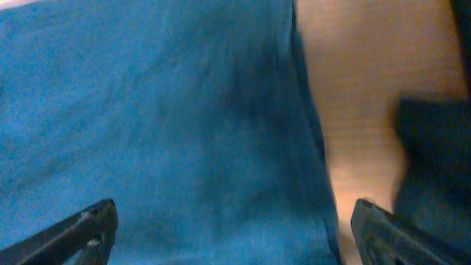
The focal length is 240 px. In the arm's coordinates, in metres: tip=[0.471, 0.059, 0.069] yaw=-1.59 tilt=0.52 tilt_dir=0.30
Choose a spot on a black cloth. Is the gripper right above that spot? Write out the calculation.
Black cloth: at (434, 148)
Where the gripper would land: (252, 187)
Gap right in the image ≈ 0.105 m
Gap up in the image ≈ 0.028 m
Image right, in the arm's axes = (cos(yaw), sin(yaw)) = (cos(-1.59), sin(-1.59)) = (-0.019, -1.000)
Image up, in the arm's axes = (-sin(yaw), cos(yaw)) = (1.000, -0.019)
Move = gap right × image right + gap up × image up = 0.105 × (-0.019, -1.000) + 0.028 × (1.000, -0.019) = (0.026, -0.106) m
New position = tip + move = (0.471, 0.059) + (0.026, -0.106) = (0.497, -0.047) m
Distance to move = √(0.026² + (-0.106)²) = 0.109 m
Lined up (within 0.02 m)? 0.109 ≥ 0.02, so no
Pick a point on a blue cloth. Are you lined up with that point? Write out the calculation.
Blue cloth: at (148, 110)
Where the gripper would land: (252, 187)
Gap right in the image ≈ -0.081 m
Gap up in the image ≈ 0.056 m
Image right, in the arm's axes = (cos(yaw), sin(yaw)) = (cos(-1.59), sin(-1.59)) = (-0.019, -1.000)
Image up, in the arm's axes = (-sin(yaw), cos(yaw)) = (1.000, -0.019)
Move = gap right × image right + gap up × image up = -0.081 × (-0.019, -1.000) + 0.056 × (1.000, -0.019) = (0.058, 0.080) m
New position = tip + move = (0.471, 0.059) + (0.058, 0.080) = (0.529, 0.139) m
Distance to move = √(0.058² + 0.080²) = 0.099 m
Lined up (within 0.02 m)? 0.099 ≥ 0.02, so no
